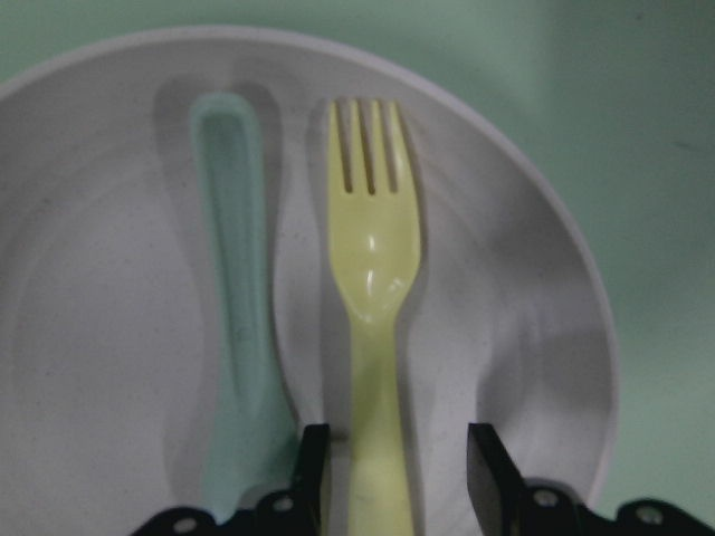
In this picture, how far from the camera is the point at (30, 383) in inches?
Looks like 6.0 in.
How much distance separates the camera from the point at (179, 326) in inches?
I'd say 5.9 in.
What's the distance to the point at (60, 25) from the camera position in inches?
The depth is 5.2 in.
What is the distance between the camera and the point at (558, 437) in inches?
6.6 in or so.
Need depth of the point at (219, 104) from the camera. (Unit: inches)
Roughly 5.1 in.
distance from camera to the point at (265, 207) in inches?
5.6 in.
